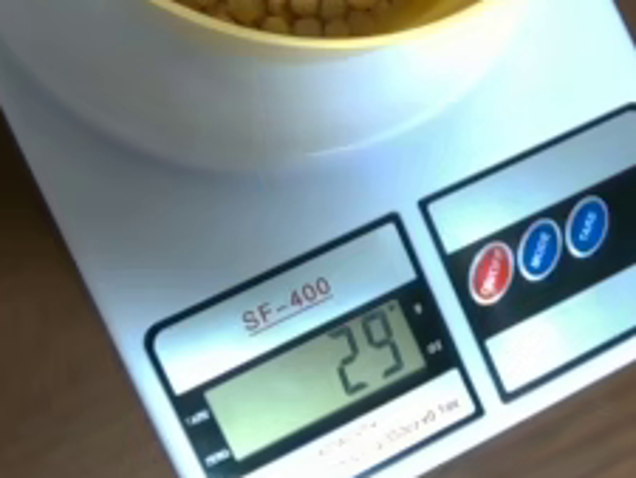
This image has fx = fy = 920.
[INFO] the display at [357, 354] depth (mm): 225
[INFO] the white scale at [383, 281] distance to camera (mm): 226
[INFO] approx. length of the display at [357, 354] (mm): 52
